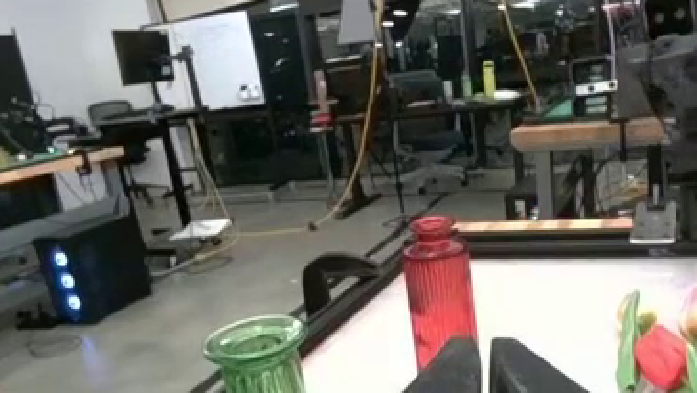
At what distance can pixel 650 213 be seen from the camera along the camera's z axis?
2.518 feet

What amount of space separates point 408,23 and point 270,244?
2.005 metres

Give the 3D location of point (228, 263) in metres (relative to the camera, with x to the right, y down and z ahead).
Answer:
(-0.754, 0.436, 4.067)

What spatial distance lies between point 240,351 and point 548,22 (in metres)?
4.956

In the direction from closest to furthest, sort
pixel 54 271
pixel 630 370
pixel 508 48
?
1. pixel 630 370
2. pixel 54 271
3. pixel 508 48

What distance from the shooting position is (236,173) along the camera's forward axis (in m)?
5.683

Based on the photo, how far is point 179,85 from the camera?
15.163ft

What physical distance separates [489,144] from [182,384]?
3.081 metres

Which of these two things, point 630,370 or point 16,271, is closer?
point 630,370

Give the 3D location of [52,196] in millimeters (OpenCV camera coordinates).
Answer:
(-1665, 13, 3759)

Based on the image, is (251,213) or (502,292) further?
(251,213)

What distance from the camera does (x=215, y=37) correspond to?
5.131 metres

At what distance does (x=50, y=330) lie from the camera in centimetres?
340.3

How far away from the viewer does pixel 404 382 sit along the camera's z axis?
1.618 ft

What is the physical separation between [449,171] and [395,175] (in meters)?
0.427

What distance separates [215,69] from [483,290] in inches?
188.50

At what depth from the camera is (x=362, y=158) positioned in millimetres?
4663

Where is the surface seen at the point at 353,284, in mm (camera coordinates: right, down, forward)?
(7, 103, 724)

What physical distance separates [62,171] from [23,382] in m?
1.161

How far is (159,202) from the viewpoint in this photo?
5271 millimetres

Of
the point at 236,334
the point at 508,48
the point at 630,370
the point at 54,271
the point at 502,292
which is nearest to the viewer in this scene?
the point at 236,334

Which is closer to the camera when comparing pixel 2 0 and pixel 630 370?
pixel 630 370

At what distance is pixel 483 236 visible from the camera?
0.834 meters
